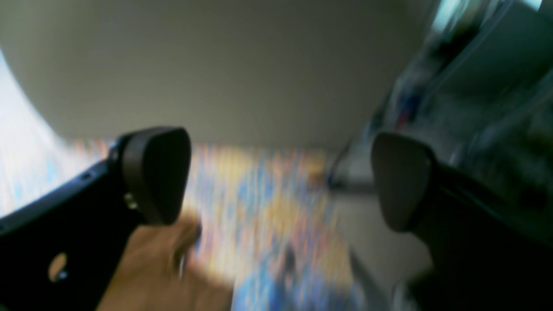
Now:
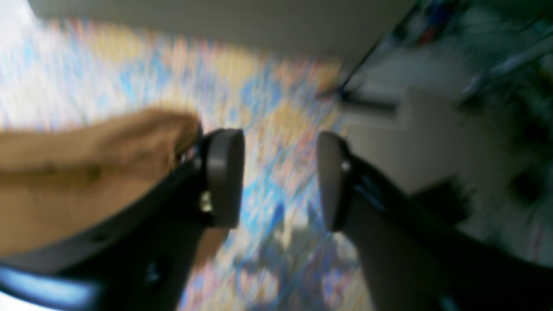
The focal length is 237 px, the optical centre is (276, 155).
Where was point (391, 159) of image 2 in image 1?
[385, 242]
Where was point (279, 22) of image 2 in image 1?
[267, 130]
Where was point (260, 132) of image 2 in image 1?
[255, 226]
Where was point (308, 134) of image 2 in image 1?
[301, 223]
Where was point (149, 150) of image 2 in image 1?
[151, 255]
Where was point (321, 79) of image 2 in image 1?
[310, 169]
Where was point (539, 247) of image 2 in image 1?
out of view
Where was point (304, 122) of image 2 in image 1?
[296, 212]
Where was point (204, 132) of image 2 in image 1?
[203, 231]
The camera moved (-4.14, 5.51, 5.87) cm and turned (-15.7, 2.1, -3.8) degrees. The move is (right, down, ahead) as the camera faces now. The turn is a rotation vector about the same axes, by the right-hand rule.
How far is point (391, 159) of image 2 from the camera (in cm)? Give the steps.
Match in image 1: (385, 242)
Lens distortion: small
With the camera's turn undone = (385, 242) rotated by (15.7, -2.1, 3.8) degrees = (365, 179)
Shift in x = 365 - 391 = -26 px
Pixels from centre = 365 - 276 = 89 px
Depth = (focal length * move right - pixels from centre * move ahead) / shift = (237 * (-4.14) - 89 * 5.87) / (-26) = (-981.18 - 522.43) / (-26) = -1503.61 / (-26) = 57.8 cm
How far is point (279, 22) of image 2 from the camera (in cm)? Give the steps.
Match in image 1: (267, 130)
Lens distortion: small
With the camera's turn undone = (267, 130) rotated by (15.7, -2.1, 3.8) degrees = (261, 60)
Shift in y = 60 - 22 = 38 px
Pixels from centre = 60 - 155 = -95 px
Depth = (focal length * move down - pixels from centre * move ahead) / shift = (237 * 5.51 - (-95) * 5.87) / 38 = (1305.87 - (-557.65)) / 38 = 1863.52 / 38 = 49.0 cm
